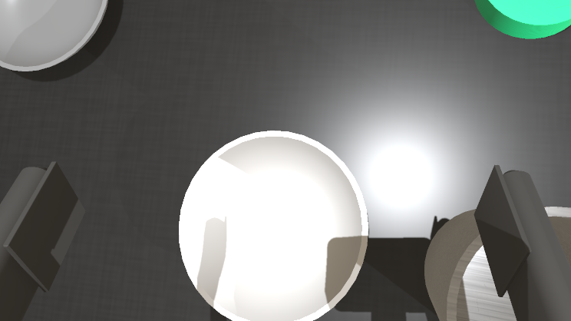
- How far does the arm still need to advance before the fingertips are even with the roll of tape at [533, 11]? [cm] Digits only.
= 14.4
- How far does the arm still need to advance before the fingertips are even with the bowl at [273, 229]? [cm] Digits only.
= 7.5
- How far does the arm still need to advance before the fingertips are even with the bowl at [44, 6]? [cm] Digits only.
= 20.8
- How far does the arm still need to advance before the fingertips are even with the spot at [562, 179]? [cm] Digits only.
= 8.5
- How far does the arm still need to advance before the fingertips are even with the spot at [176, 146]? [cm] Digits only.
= 12.3
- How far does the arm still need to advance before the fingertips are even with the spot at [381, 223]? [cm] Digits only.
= 7.5
